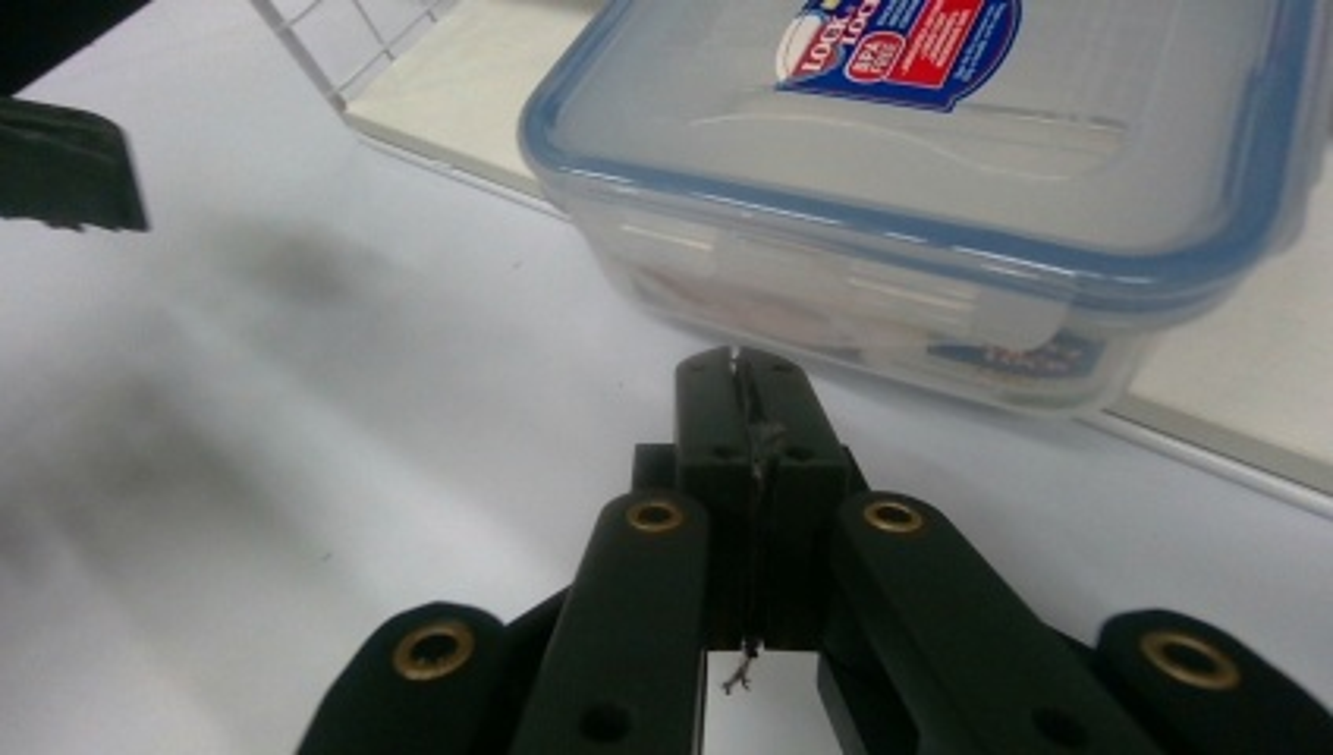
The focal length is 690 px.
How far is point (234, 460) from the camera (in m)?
0.192
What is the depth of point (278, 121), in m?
0.285
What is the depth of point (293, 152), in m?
0.270
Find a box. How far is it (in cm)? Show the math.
Pixel: (947, 174)
Endpoints: (561, 207), (1306, 207)
Size in the image = 1306 − 561 = 745 px
True size ≈ 11.4 cm
Depth = focal length × true size ÷ size in the image = 690 × 11.4 ÷ 745 = 10.6 cm
